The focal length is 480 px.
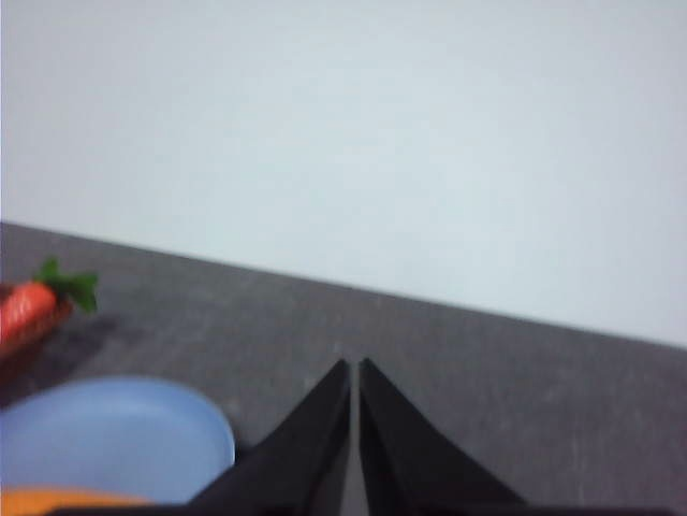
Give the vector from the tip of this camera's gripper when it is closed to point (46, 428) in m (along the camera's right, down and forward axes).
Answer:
(-0.258, 0.115, 0.285)

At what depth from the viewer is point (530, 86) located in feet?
2.107

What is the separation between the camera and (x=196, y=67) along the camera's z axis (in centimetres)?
69.3

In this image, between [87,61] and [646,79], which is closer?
[646,79]

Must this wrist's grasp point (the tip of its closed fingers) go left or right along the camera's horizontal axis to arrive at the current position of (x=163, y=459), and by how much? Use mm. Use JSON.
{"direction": "left", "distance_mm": 158}

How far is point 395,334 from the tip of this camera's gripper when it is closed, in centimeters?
55.8

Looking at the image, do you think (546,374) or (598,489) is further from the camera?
(546,374)

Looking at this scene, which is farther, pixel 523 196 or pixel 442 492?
pixel 523 196

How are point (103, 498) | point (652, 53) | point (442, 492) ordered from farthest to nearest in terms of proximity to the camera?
point (652, 53)
point (103, 498)
point (442, 492)

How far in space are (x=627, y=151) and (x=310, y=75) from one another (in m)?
0.443

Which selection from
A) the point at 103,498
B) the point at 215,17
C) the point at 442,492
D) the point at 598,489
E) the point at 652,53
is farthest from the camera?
the point at 215,17

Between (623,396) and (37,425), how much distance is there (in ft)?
2.102

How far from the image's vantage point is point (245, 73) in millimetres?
687

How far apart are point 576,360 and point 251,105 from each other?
0.587m

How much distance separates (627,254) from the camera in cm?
71.1

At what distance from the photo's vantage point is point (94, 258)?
2.484 feet

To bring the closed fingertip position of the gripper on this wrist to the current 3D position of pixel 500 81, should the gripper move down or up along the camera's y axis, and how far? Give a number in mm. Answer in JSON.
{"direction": "up", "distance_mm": 262}

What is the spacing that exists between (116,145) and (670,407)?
2.811 ft

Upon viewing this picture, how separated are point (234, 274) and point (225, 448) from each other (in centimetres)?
40.5

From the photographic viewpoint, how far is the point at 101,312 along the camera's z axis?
614mm

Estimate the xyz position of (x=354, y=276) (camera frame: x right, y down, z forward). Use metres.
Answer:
(0.004, 0.033, 0.786)

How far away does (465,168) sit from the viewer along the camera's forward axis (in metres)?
0.693

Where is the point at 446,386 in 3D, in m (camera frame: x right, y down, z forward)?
(0.111, 0.154, 0.575)

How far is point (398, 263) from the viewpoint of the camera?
2.514 ft

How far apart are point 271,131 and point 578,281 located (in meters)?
0.513

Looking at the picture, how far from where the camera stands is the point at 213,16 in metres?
0.665

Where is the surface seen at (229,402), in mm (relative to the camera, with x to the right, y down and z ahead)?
(-124, 148, 491)
